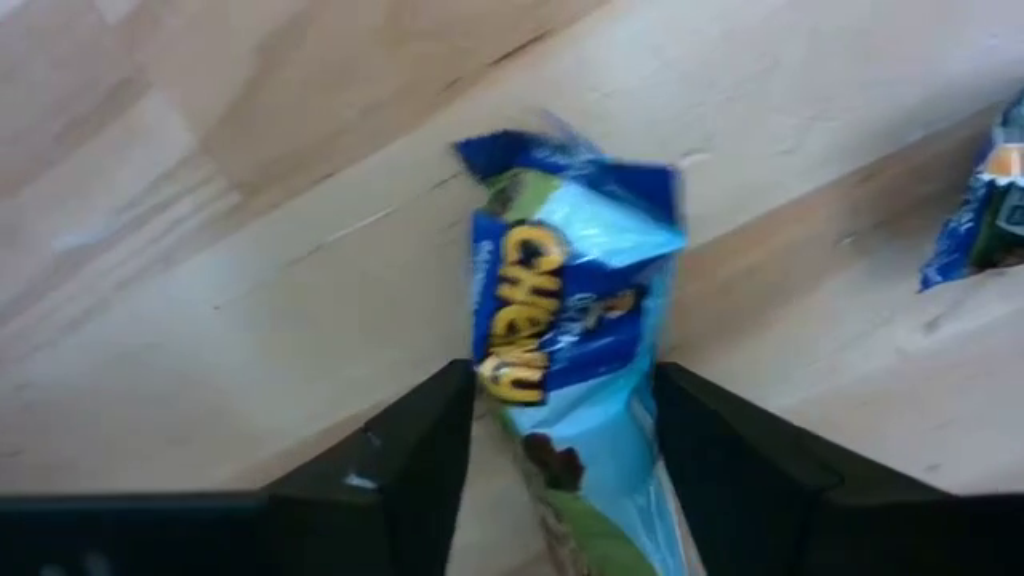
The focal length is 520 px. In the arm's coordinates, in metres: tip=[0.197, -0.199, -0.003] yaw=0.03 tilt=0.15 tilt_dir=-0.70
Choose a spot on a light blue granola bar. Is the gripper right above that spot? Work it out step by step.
Light blue granola bar: pixel (568, 327)
Spot straight below the gripper: (564, 384)
Error right in the image ≈ -0.004 m
Error up in the image ≈ 0.023 m
Image right, in the arm's axes = (cos(yaw), sin(yaw)) = (cos(0.03), sin(0.03)) = (1.000, 0.030)
Image up, in the arm's axes = (-sin(yaw), cos(yaw)) = (-0.030, 1.000)
Move = error right * image right + error up * image up = -0.004 * (1.000, 0.030) + 0.023 * (-0.030, 1.000) = (-0.005, 0.023) m
New position = tip + move = (0.197, -0.199) + (-0.005, 0.023) = (0.192, -0.176) m
Length of the move = sqrt((-0.005)^2 + 0.023^2) = 0.024 m
Lined up (within 0.02 m)? 0.024 >= 0.02, so no
